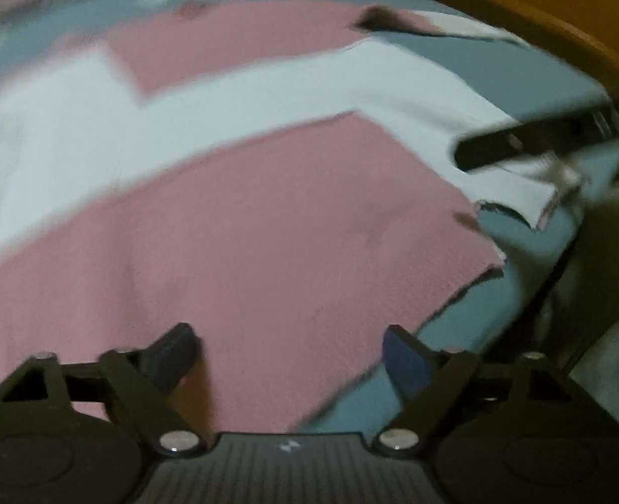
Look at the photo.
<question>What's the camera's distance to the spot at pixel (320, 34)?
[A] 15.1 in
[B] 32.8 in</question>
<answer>A</answer>
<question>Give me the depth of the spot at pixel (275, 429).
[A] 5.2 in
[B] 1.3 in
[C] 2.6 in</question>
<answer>A</answer>
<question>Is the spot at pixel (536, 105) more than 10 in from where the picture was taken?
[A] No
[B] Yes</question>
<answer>B</answer>
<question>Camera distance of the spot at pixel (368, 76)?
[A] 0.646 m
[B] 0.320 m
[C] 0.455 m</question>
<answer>B</answer>
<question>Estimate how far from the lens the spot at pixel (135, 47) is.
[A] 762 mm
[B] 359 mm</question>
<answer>B</answer>
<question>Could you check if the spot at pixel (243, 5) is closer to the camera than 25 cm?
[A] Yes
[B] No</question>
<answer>B</answer>
